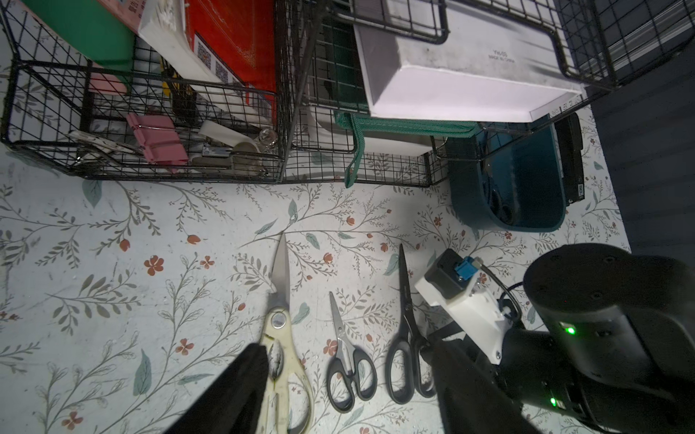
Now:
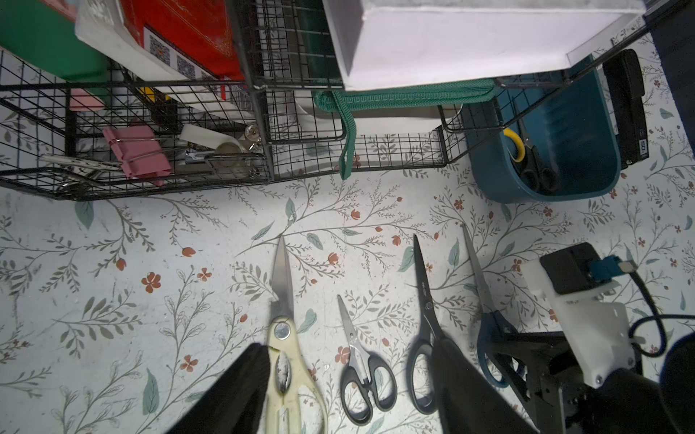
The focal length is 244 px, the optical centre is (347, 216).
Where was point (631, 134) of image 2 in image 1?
[572, 178]
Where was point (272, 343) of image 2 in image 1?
[267, 331]
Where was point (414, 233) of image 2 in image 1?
[400, 242]
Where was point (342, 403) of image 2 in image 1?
[327, 392]
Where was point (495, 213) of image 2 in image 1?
[466, 231]
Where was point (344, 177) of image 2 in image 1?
[347, 186]
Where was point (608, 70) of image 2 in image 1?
[558, 126]
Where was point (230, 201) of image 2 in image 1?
[238, 196]
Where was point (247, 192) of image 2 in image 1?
[254, 190]
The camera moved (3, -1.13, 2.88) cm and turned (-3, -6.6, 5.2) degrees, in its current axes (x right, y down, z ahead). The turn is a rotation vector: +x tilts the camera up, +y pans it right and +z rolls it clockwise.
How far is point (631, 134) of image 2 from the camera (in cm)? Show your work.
Match in image 1: (572, 178)
Lens distortion: small
With the camera's turn undone = (572, 178) rotated by (3, 6.6, -5.2) degrees = (628, 135)
Shift in x = 628 − 631 = -3 px, too small to triangulate
Depth by eye ≈ 34.2 cm
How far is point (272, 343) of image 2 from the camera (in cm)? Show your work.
Match in image 1: (267, 331)
Lens distortion: small, but non-square pixels can throw off triangulation
Depth by eye ≈ 23.2 cm
